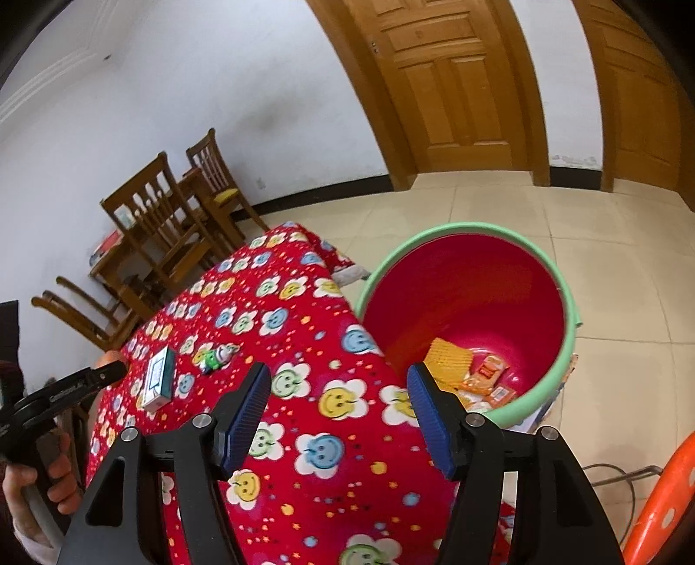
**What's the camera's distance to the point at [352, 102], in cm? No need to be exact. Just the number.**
124

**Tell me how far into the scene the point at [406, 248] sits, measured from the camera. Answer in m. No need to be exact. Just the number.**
0.33

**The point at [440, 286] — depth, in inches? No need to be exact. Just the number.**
14

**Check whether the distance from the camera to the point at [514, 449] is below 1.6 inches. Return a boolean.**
False

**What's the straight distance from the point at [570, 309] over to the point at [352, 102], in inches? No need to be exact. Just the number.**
61

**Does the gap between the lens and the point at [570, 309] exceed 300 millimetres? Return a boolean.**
False

